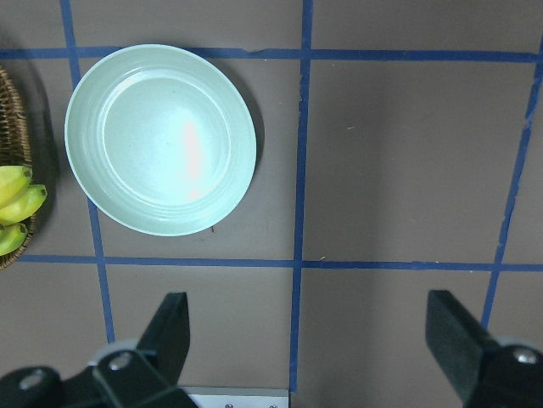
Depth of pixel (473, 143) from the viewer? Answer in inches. ~16.7 inches
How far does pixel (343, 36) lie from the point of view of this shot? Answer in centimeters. ~39.2 centimeters
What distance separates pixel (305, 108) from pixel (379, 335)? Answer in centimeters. ~30.0 centimeters
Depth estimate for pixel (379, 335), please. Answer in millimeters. ~506 millimeters
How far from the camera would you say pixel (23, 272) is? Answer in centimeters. ~48.4 centimeters
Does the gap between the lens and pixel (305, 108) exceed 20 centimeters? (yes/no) yes
